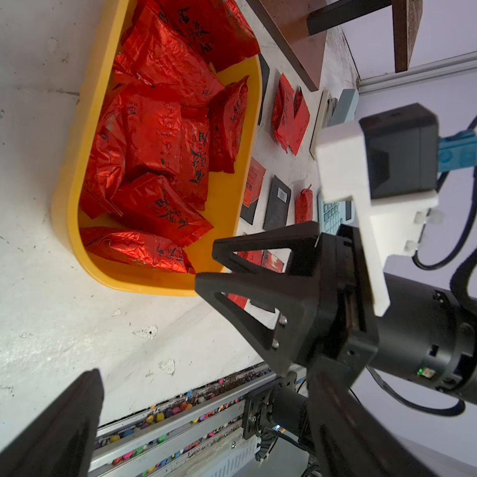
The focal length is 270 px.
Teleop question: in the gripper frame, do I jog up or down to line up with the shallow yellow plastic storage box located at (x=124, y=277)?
down
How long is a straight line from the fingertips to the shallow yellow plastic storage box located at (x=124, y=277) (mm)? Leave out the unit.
114
